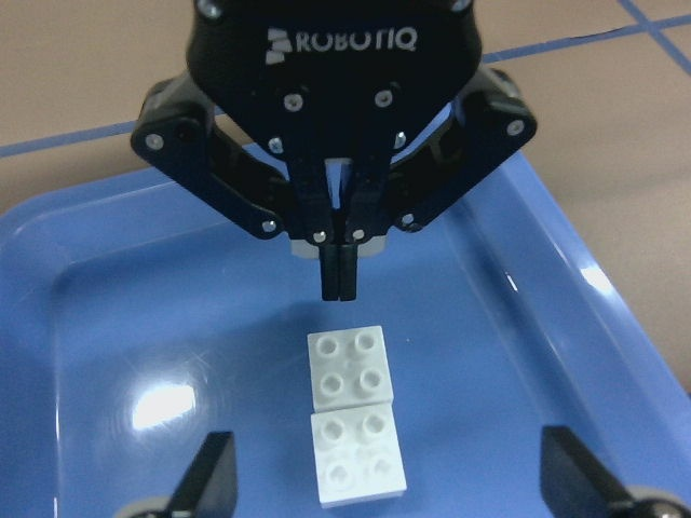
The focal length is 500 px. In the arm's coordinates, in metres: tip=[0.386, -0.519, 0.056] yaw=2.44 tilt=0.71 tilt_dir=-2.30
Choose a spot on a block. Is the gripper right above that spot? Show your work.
Block: at (358, 463)
Where the gripper would land: (378, 465)
Offset right in the image ≈ -0.008 m
Offset up in the image ≈ 0.001 m
Image right, in the arm's axes = (cos(yaw), sin(yaw)) = (cos(2.44), sin(2.44)) = (-0.764, 0.645)
Image up, in the arm's axes = (-sin(yaw), cos(yaw)) = (-0.645, -0.764)
Move = offset right × image right + offset up × image up = -0.008 × (-0.764, 0.645) + 0.001 × (-0.645, -0.764) = (0.005, -0.006) m
Goal = tip + move = (0.386, -0.519) + (0.005, -0.006) = (0.391, -0.525) m
Length of the move = √(0.005² + (-0.006)²) = 0.008 m
Lined up (within 0.02 m)? 0.008 < 0.02, so yes
